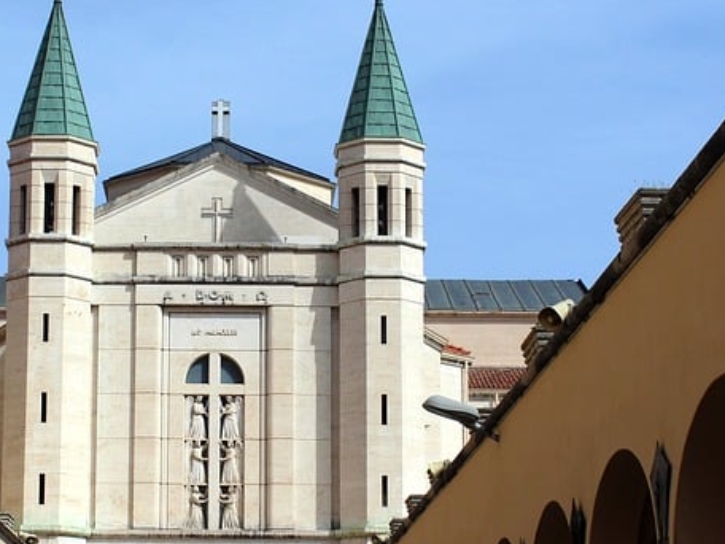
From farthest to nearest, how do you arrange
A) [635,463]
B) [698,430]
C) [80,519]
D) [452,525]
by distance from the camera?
1. [80,519]
2. [452,525]
3. [635,463]
4. [698,430]

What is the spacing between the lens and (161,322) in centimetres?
5999

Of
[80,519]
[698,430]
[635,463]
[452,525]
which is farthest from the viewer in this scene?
[80,519]

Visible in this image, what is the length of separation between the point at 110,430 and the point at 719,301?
152 feet

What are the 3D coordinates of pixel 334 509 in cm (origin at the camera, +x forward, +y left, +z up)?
(5940, 78, -665)

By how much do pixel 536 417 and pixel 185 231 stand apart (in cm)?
3960

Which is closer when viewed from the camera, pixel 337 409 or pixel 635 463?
pixel 635 463

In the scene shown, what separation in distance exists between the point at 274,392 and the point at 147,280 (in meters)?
4.82

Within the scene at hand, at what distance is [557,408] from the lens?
70.2 ft

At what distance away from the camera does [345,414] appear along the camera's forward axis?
5934 centimetres

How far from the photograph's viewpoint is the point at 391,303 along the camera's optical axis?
59.5 metres

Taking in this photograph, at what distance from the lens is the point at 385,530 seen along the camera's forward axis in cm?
5805

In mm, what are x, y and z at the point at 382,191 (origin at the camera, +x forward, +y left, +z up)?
(60482, -559, 2277)

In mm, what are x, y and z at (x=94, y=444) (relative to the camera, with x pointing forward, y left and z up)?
(59477, 7538, -4856)

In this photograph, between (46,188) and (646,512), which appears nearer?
(646,512)

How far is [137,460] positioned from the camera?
195 ft

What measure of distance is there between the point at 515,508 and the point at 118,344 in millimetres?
36707

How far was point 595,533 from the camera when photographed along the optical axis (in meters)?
19.2

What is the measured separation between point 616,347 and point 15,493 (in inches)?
1648

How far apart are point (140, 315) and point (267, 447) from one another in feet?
17.0

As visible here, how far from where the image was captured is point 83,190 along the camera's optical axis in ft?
198

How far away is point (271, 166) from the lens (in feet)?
232

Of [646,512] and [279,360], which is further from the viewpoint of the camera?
[279,360]
